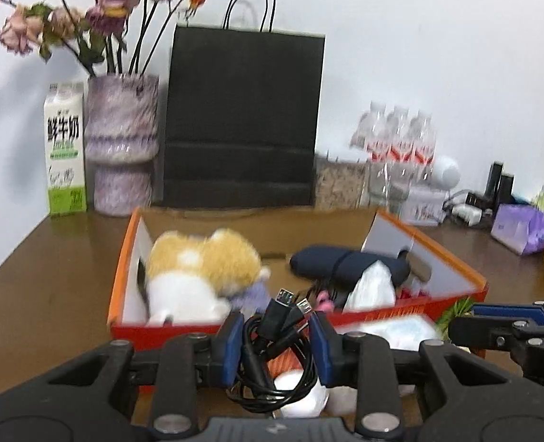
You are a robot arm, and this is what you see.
how much farther is point (127, 117) compared to point (272, 288)
Answer in a sentence. Answer: That's about 11.9 cm.
What is the Euclidean distance between point (272, 288) and point (71, 247)? Answer in a sentence. Answer: I get 29.9 cm.
How much distance separates the camera from point (485, 128)? Answer in a sentence. Answer: Its depth is about 79.5 cm.
Which of point (164, 201) and point (71, 247) is the camera farther from? Answer in a sentence. Answer: My answer is point (164, 201).
Nearer to camera: point (182, 416), or point (91, 175)? Tell me briefly. Answer: Point (182, 416), it seems.
How far is it from point (485, 128) over to point (164, 201)? Tell me briefly. Answer: Close to 80.2 cm.
